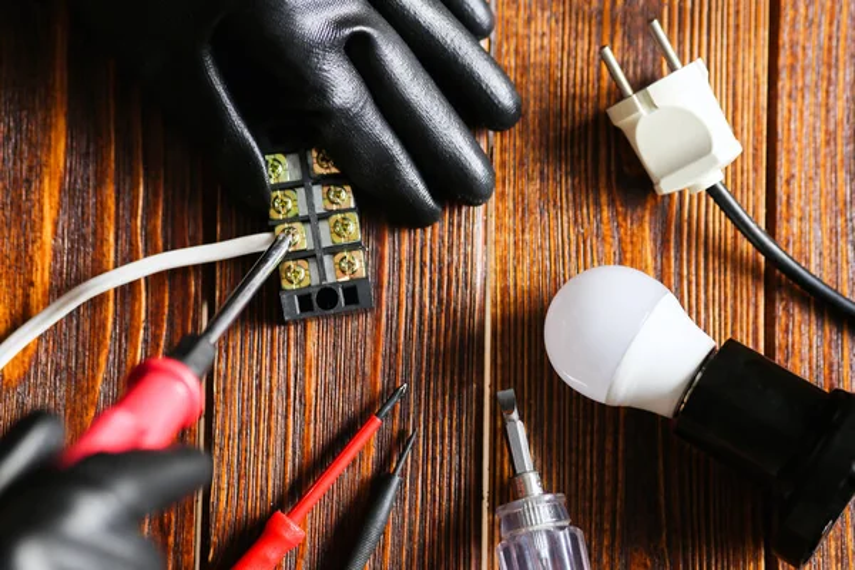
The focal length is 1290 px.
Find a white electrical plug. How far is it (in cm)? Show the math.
Position in the image: (674, 123)
Edges: (607, 46), (708, 187)
Span in pixels = √((708 - 607)² + (187 - 46)²) = 173 px
Actual span ≈ 5.7 cm
Distance from the camera = focal length · actual span / span in pixels = 1290 · 5.7 / 173 = 42.5 cm
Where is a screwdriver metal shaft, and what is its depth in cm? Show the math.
Position in the image: (247, 288)
Edges: (205, 341), (291, 232)
Span in pixels = √((291 - 205)² + (341 - 232)²) = 139 px
Actual span ≈ 4.2 cm
Distance from the camera = focal length · actual span / span in pixels = 1290 · 4.2 / 139 = 39.0 cm
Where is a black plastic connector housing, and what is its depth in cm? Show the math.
Position in the image: (318, 237)
Edges: (299, 151), (334, 314)
Span in pixels = √((334 - 299)² + (314 - 151)²) = 167 px
Actual span ≈ 5.5 cm
Distance from the camera = focal length · actual span / span in pixels = 1290 · 5.5 / 167 = 42.5 cm
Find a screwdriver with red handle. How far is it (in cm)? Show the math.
Position in the image: (173, 379)
Edges: (73, 462), (292, 234)
Span in pixels = √((292 - 73)² + (462 - 234)²) = 316 px
Actual span ≈ 8.4 cm
Distance from the camera = focal length · actual span / span in pixels = 1290 · 8.4 / 316 = 34.3 cm
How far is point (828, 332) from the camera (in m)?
0.439
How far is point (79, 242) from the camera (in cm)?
43.8
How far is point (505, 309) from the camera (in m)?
0.440
